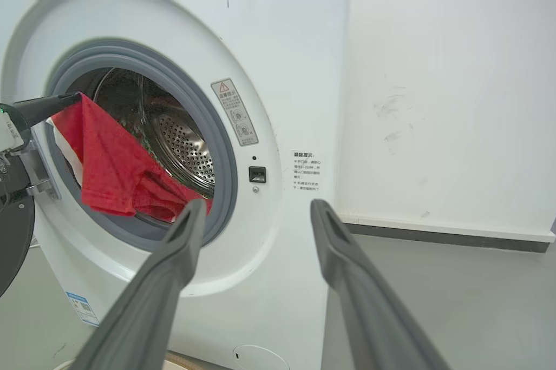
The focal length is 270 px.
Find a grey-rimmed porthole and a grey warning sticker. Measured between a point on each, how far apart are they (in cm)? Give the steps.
Grey-rimmed porthole: at (102, 66), depth ≈ 35.2 cm
Grey warning sticker: at (224, 90), depth ≈ 31.4 cm
Difference in the image plane ≈ 17.5 cm
Depth difference = 35.2 - 31.4 = 3.8 cm
Total distance = √(difference in the image plane² + depth difference²) = √(17.5² + 3.8²) = 17.9 cm
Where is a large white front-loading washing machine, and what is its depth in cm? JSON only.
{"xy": [241, 57], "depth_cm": 27.4}
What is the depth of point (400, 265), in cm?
83.9
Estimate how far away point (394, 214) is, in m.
0.92
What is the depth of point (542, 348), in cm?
56.1
